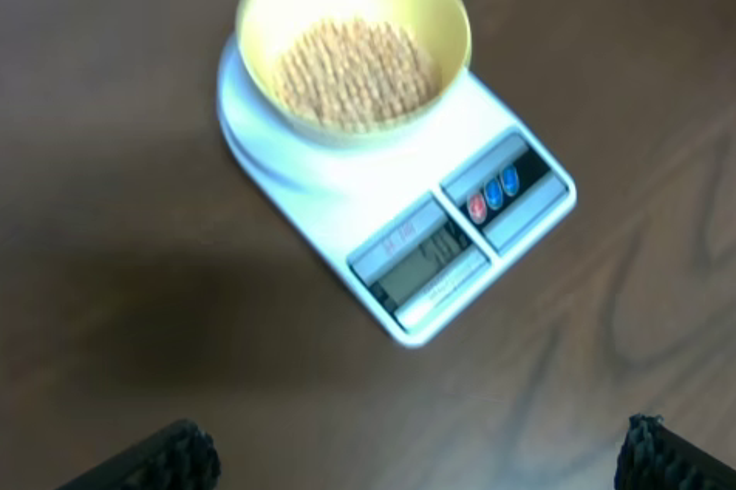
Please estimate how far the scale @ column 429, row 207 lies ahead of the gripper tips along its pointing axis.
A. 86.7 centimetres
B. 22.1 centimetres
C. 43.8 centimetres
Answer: B
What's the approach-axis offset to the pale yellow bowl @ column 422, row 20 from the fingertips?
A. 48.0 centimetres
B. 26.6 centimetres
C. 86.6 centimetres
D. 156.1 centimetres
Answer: B
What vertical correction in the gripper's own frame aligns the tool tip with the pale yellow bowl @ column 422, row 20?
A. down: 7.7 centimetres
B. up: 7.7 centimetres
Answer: B
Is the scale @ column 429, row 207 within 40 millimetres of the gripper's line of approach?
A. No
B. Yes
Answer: B
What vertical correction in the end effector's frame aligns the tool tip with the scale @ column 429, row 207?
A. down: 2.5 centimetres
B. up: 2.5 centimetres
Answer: A
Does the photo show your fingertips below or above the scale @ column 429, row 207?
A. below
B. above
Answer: A
